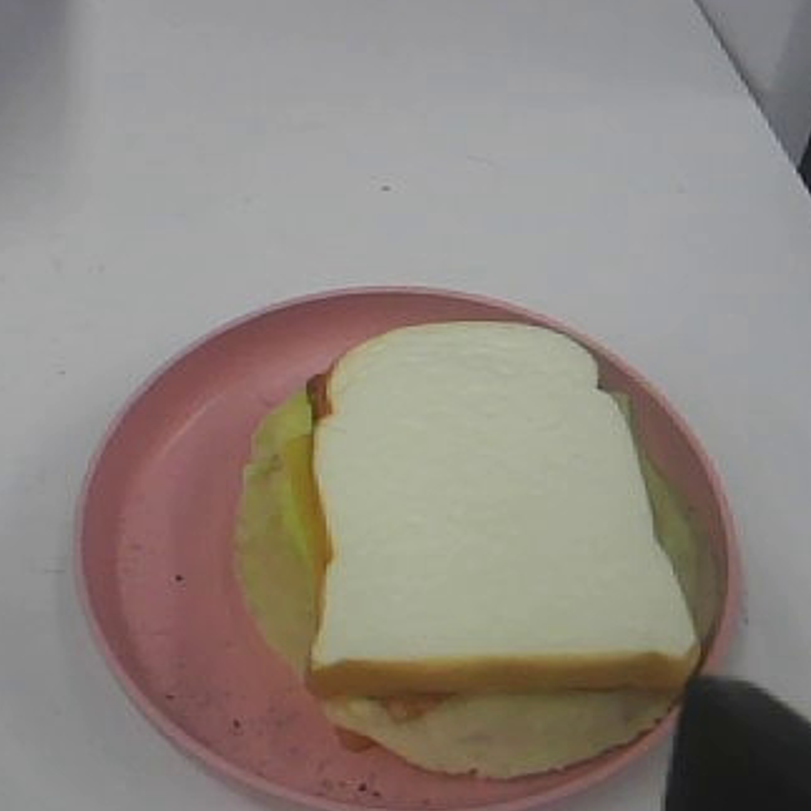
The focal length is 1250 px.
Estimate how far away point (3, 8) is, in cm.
65.3
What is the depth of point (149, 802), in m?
0.372
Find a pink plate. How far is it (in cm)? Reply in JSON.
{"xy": [174, 631], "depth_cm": 40.4}
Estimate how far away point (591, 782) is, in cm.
35.3
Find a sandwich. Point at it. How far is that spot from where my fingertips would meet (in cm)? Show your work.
Where the fingertips would meet: at (307, 771), depth ≈ 12.0 cm
Sandwich: at (460, 571), depth ≈ 36.6 cm
Ahead = object depth - fingertip depth = 36.6 - 12.0 = 24.6 cm
Right of the fingertips ≈ 4.5 cm
Down from the fingertips ≈ 0.6 cm
Total distance = sqrt(ahead^2 + right^2 + down^2) = sqrt(24.6^2 + 4.5^2 + 0.6^2) = 25.0 cm
